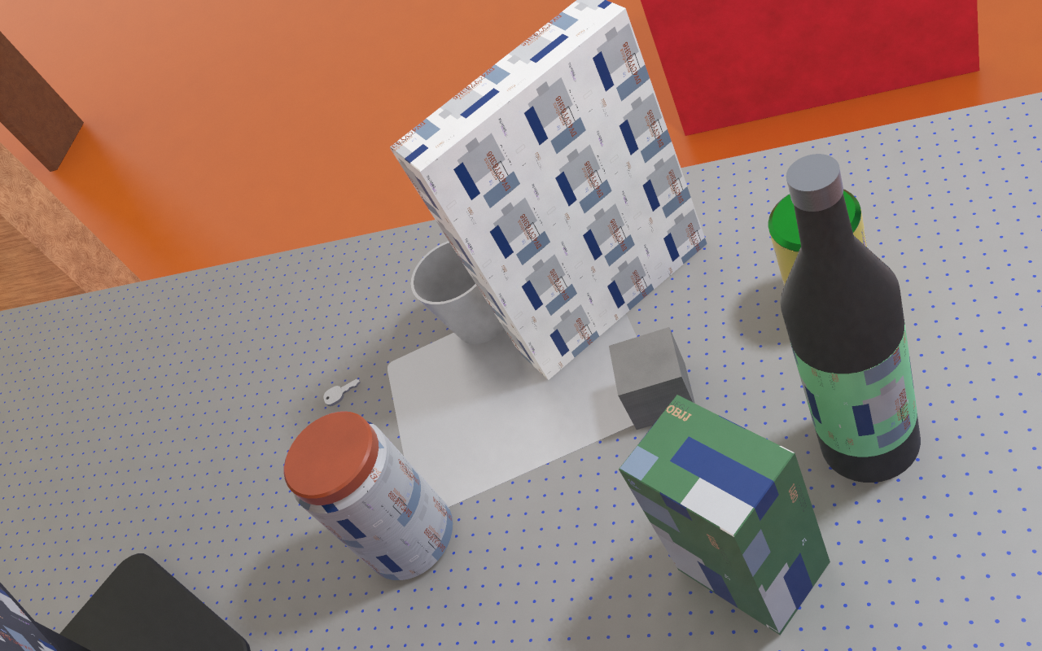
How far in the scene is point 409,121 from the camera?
9.623 feet

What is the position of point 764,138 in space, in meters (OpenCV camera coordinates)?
(0.582, -0.446, 2.320)

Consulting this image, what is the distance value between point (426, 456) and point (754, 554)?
0.395 meters

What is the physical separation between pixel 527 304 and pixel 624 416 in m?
0.134

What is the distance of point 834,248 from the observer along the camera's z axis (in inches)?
23.13

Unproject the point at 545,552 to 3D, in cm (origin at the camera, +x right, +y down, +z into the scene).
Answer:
(2.1, 19.3, 82.3)

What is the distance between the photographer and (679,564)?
2.462 feet

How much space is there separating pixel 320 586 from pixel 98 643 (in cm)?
23.5

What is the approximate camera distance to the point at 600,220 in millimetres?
868

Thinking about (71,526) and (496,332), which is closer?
(496,332)

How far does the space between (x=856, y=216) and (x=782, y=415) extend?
0.573 ft

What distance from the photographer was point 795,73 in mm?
2248

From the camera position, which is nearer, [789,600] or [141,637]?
[789,600]

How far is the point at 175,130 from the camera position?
3.453 metres

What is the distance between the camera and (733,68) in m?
2.254

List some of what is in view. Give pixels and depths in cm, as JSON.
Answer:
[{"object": "block", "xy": [649, 375], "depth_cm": 82.5}, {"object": "box", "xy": [558, 183], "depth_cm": 81.8}]

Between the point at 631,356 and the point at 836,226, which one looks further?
the point at 631,356

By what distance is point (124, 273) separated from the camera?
2.190 metres
